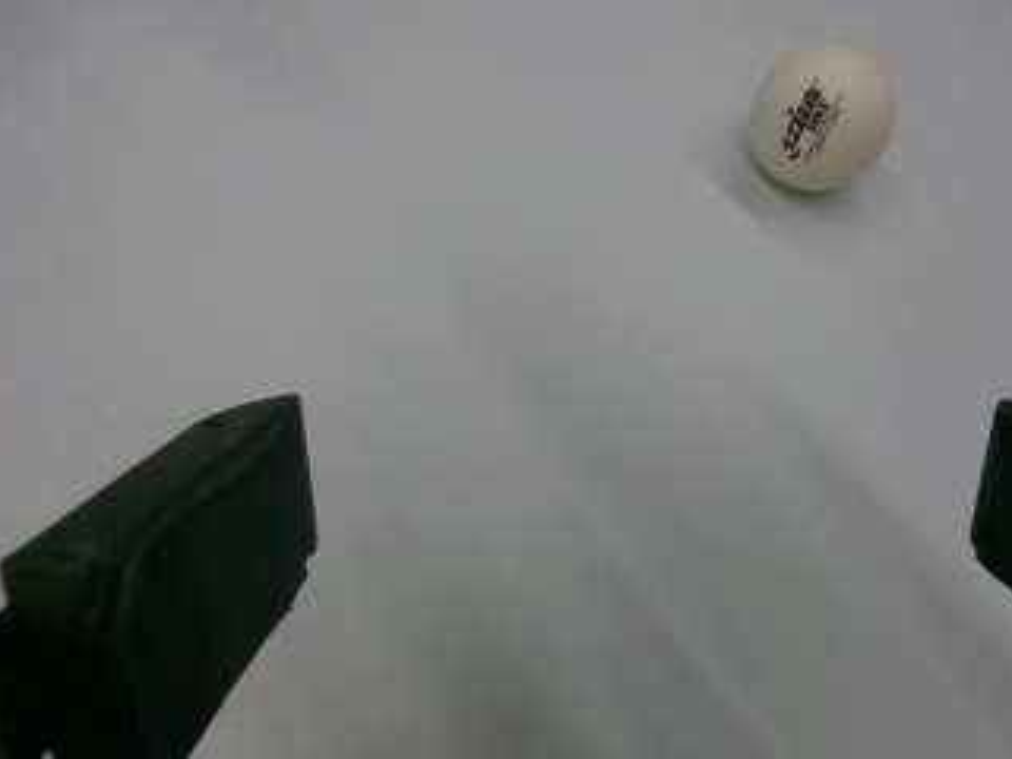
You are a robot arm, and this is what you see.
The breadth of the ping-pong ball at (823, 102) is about 38 millimeters.
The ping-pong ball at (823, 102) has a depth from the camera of 179 millimeters.
